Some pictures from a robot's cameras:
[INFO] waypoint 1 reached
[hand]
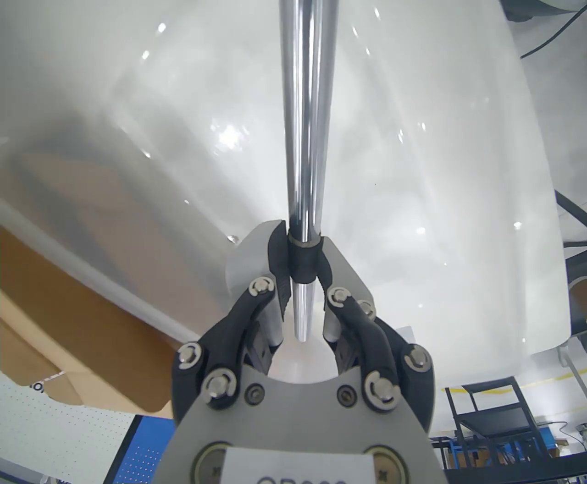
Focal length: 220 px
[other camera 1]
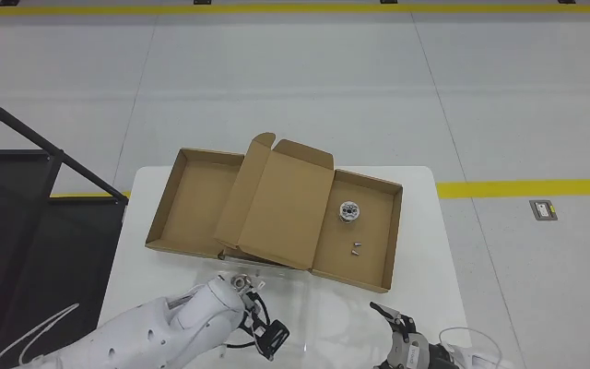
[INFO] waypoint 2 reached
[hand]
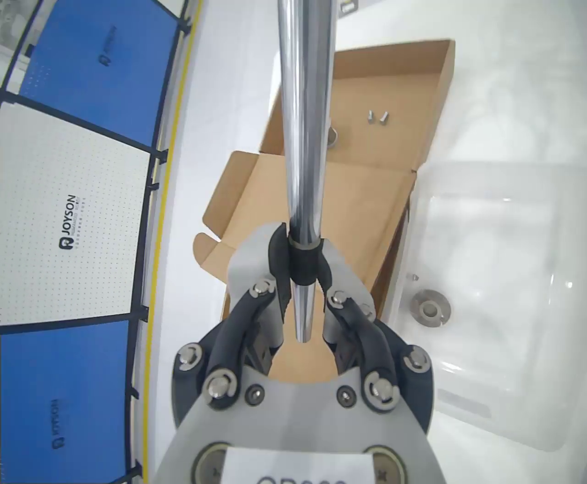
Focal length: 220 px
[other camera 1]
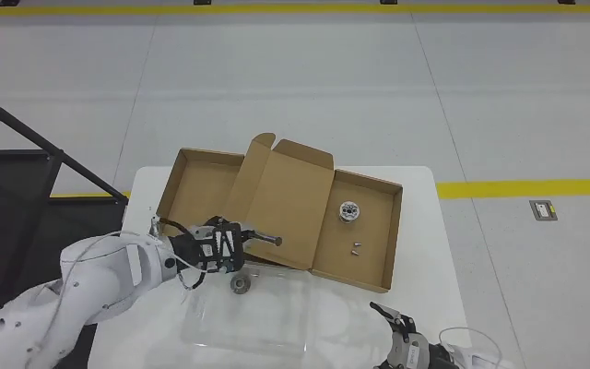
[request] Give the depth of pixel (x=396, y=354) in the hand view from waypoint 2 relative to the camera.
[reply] 7.4 centimetres
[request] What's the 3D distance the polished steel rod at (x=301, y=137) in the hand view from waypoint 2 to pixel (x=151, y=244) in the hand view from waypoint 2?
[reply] 210.7 centimetres
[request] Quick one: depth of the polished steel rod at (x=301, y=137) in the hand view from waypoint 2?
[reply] 8.0 centimetres
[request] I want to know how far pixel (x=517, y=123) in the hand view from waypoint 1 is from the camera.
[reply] 13.3 centimetres
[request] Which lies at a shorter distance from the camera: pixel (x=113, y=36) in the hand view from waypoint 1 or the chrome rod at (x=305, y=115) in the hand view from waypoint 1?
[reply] the chrome rod at (x=305, y=115) in the hand view from waypoint 1
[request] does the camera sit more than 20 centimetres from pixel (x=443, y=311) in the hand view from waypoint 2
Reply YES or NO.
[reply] YES
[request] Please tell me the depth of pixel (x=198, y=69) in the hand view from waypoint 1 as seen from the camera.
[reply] 14.4 centimetres
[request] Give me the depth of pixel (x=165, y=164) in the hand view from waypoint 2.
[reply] 181.8 centimetres
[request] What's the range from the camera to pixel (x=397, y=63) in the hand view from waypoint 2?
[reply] 35.6 centimetres
